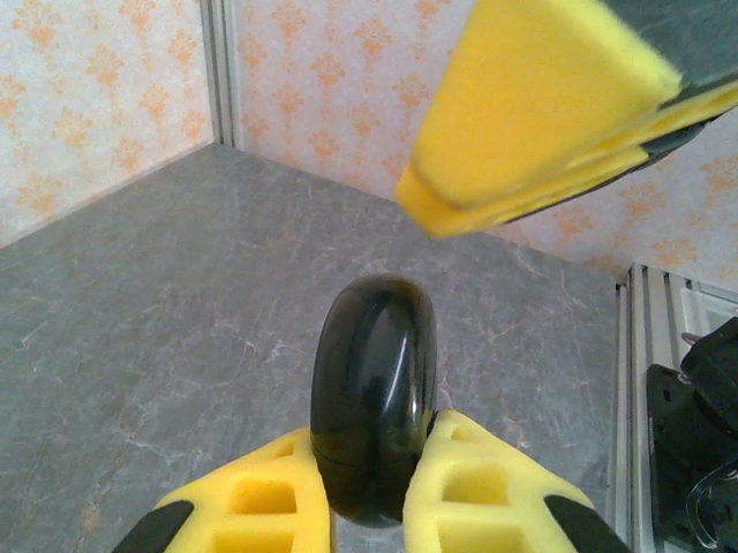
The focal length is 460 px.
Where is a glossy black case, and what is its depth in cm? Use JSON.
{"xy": [371, 403], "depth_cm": 7.1}
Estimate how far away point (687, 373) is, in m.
0.373
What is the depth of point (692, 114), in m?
0.082
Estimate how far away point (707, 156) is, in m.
0.560
